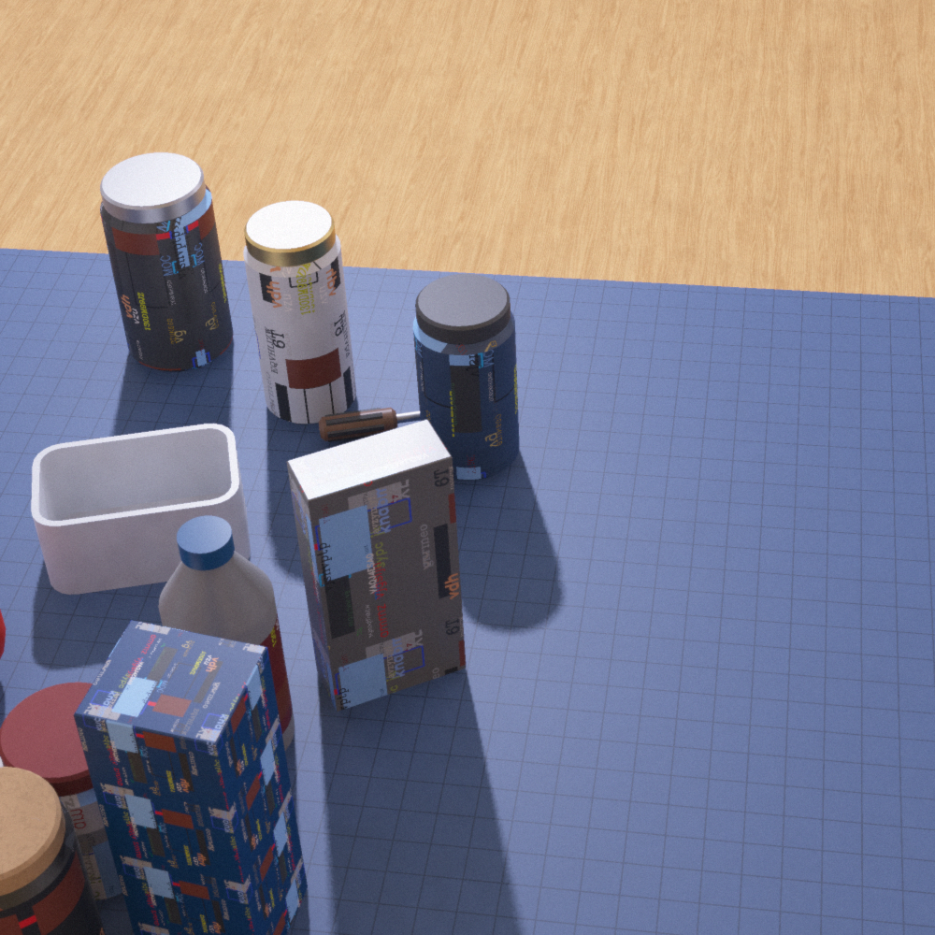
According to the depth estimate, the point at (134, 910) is 97.6 centimetres from the camera.
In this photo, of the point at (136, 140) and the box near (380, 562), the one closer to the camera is the box near (380, 562).
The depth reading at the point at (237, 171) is 291.6 centimetres.
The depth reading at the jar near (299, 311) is 126.3 centimetres.
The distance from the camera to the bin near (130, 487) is 126.4 centimetres.
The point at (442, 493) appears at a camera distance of 105.1 centimetres.
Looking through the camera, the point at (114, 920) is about 102.1 centimetres away.
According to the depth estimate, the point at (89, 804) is 97.4 centimetres from the camera.
